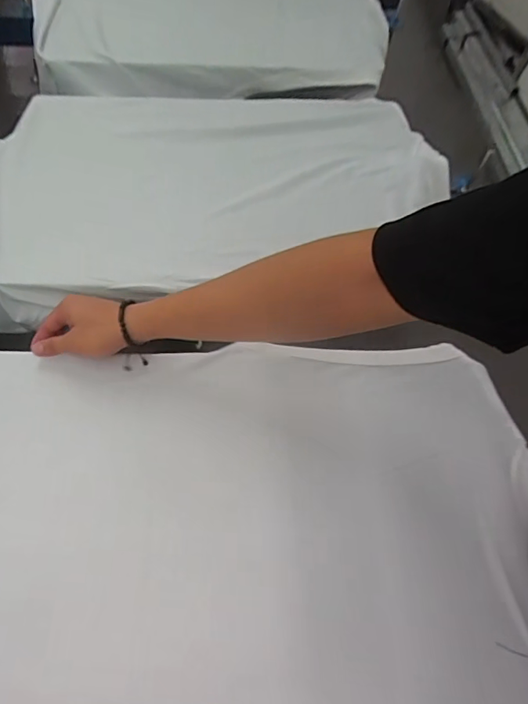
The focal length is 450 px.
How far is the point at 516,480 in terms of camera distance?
0.520 metres

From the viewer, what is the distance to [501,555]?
1.585ft

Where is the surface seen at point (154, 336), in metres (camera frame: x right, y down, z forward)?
(-0.120, -0.013, 0.456)

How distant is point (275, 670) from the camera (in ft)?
1.260

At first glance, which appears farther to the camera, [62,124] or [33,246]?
[62,124]

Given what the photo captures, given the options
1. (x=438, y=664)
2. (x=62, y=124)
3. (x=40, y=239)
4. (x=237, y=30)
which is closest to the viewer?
(x=438, y=664)

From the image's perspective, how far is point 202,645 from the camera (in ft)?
1.252

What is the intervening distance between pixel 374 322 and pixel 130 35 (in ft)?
3.466

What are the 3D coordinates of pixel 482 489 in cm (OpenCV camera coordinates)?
(21.9, 15.2, 51.8)

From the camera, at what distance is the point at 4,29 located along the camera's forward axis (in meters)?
0.886

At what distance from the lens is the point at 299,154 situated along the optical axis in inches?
30.09

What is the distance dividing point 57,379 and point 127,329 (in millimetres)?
108

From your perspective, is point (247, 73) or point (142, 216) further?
point (247, 73)

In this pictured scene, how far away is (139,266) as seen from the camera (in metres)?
0.582

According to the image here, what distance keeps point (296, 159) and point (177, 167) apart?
187 millimetres

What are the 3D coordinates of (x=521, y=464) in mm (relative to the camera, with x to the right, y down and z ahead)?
(257, 125, 527)

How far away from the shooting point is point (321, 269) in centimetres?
39.4

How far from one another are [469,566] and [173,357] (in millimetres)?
377

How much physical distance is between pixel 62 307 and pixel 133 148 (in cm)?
35.1

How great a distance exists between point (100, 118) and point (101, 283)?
330 millimetres

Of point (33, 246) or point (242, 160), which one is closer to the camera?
point (33, 246)

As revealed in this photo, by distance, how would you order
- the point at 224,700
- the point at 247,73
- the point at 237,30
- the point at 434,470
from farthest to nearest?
the point at 237,30, the point at 247,73, the point at 434,470, the point at 224,700

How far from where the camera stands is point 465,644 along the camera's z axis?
43.0 centimetres
